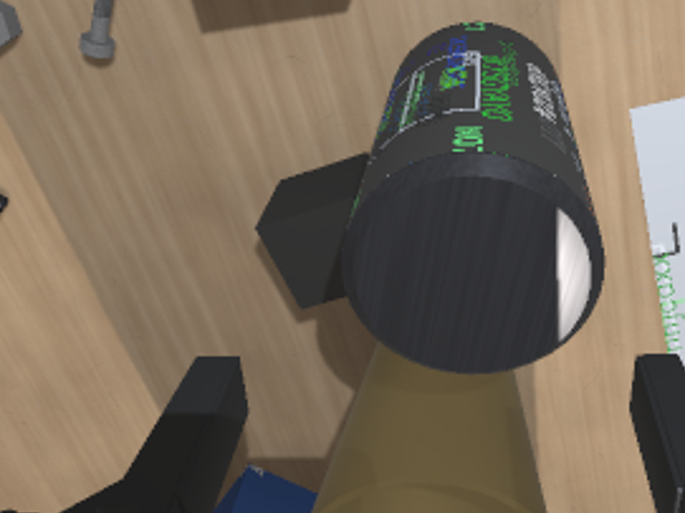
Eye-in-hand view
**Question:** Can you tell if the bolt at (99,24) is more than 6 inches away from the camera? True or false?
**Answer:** True

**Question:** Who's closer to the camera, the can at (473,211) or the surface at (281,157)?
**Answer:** The can at (473,211)

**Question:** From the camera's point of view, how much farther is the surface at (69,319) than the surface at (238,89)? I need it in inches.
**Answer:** 3.0 inches

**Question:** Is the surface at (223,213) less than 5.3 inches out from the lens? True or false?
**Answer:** False

